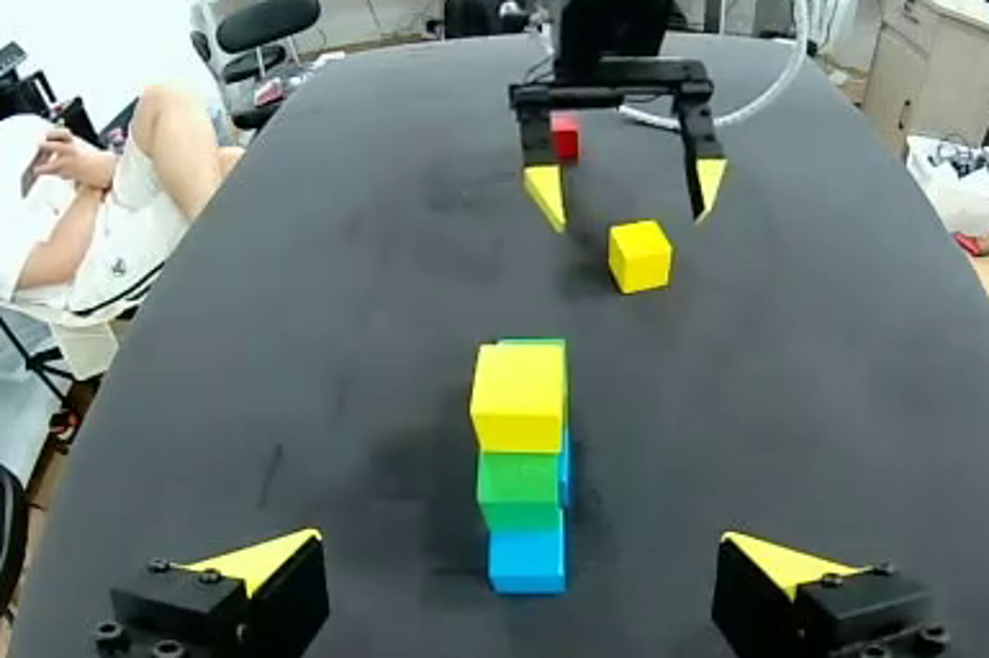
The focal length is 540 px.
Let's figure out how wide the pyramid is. Approximately 1.4 in.
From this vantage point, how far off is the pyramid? It's 7.8 in away.
